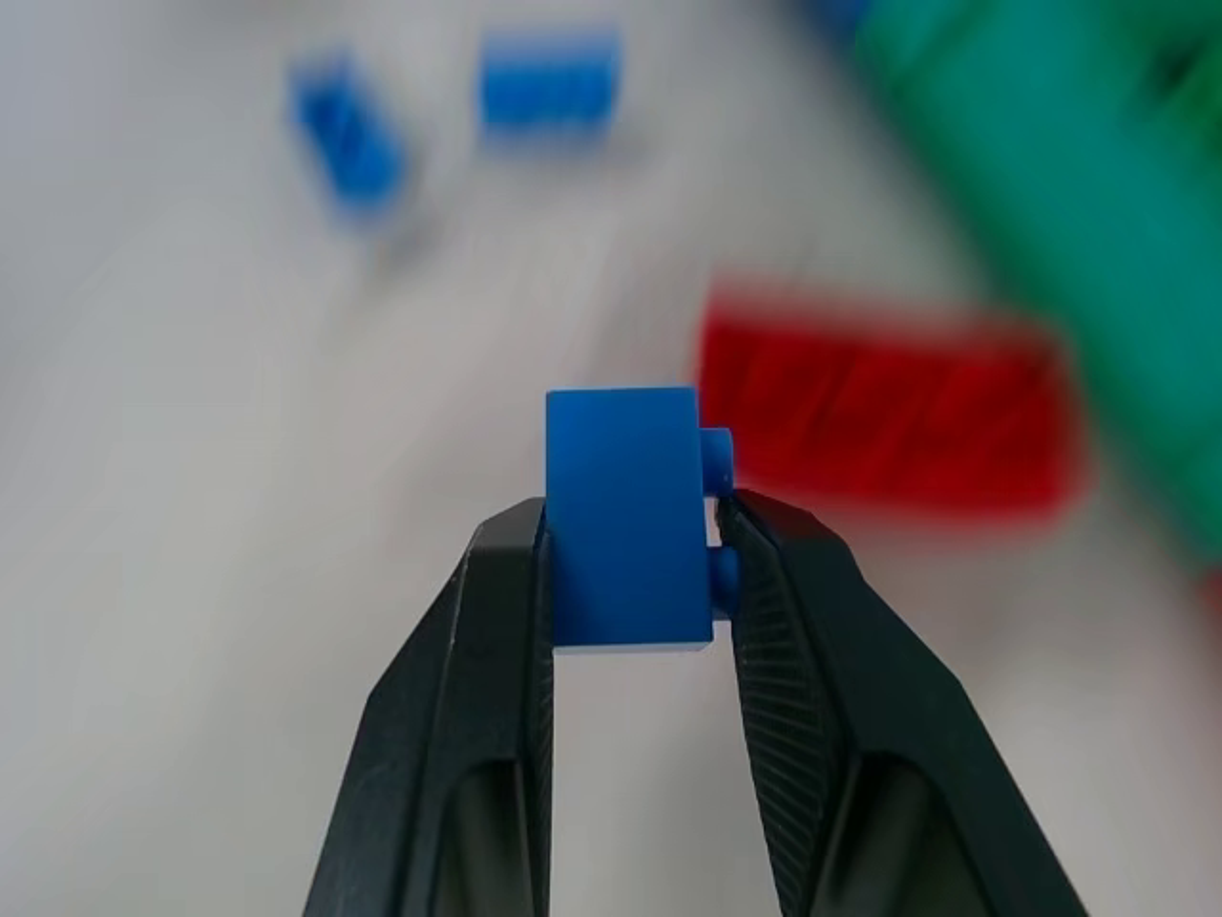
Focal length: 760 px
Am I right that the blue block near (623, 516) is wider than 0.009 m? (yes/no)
Yes.
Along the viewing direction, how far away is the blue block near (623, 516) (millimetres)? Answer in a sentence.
The depth of the blue block near (623, 516) is 90 mm.
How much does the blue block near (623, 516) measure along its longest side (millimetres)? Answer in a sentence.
The longest side of the blue block near (623, 516) is approximately 31 mm.
